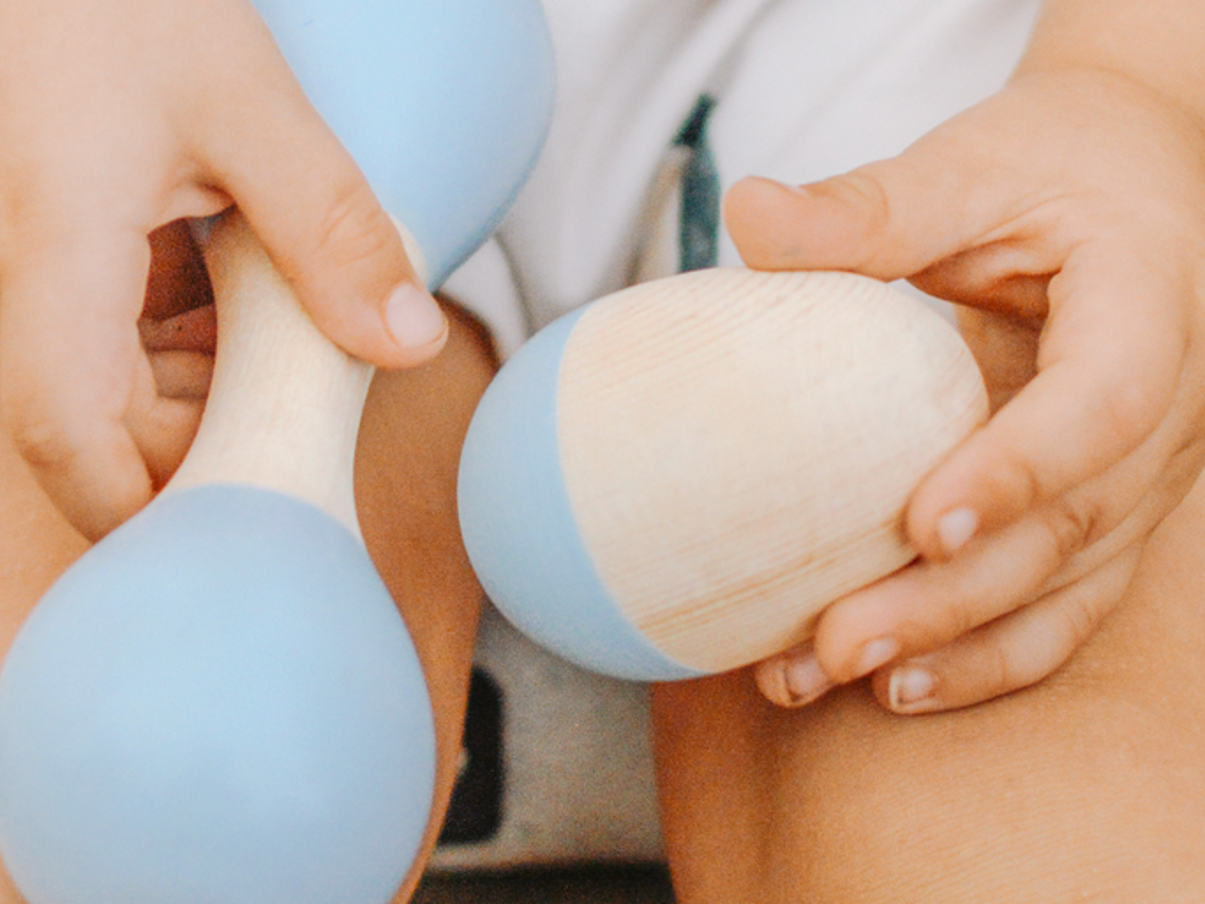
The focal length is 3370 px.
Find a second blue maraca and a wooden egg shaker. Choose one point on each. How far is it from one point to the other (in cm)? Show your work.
Second blue maraca: pixel (253, 555), depth ~ 41.1 cm
Wooden egg shaker: pixel (711, 461), depth ~ 42.0 cm
Offset across the image ~ 5.7 cm
Depth offset = 42.0 - 41.1 = 0.9 cm
Straight-line distance = sqrt(offset across the image**2 + depth offset**2) = sqrt(5.7**2 + 0.9**2) = 5.8 cm
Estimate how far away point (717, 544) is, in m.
0.424
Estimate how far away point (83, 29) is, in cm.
44.0
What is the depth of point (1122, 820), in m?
0.458
